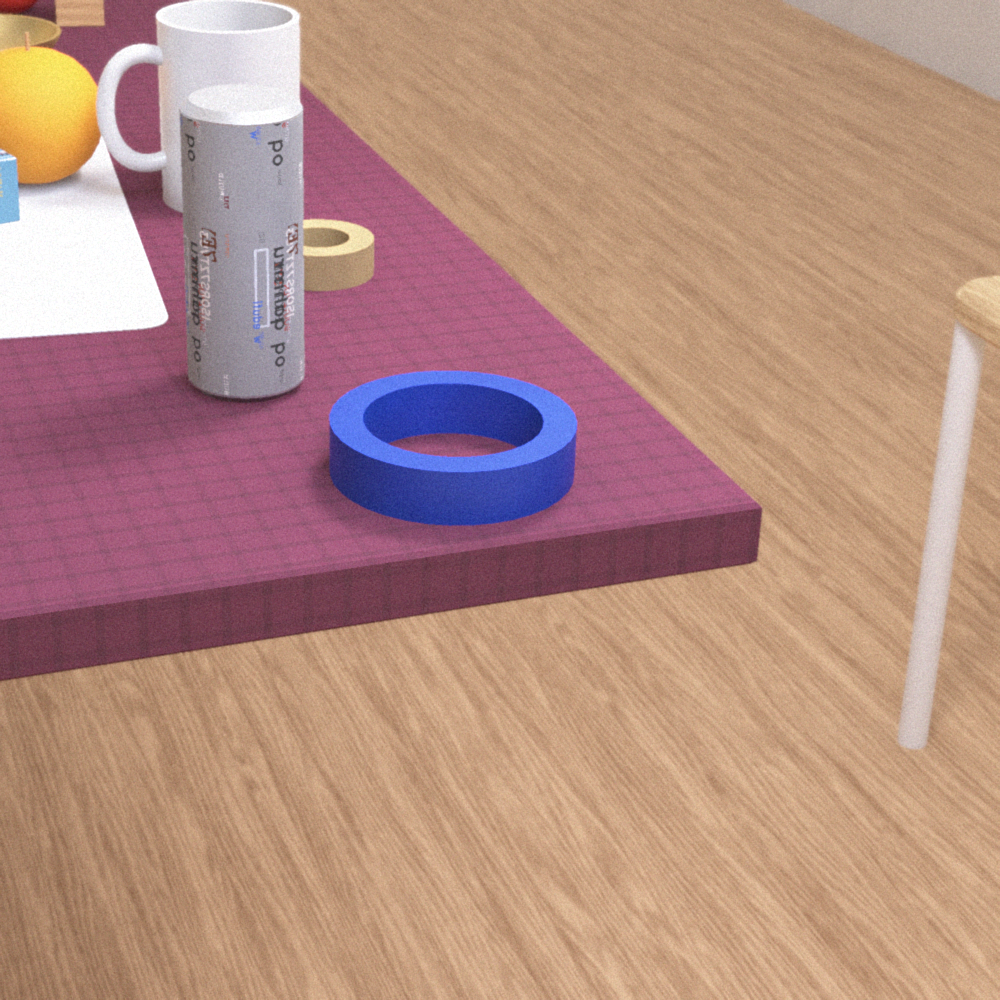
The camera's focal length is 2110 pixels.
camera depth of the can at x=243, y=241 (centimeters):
91
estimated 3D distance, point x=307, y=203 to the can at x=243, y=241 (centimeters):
30
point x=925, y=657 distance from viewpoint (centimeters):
196
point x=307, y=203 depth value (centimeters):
121
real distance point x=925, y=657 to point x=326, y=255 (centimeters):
105
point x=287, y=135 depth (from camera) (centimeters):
90
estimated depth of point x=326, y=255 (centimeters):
108
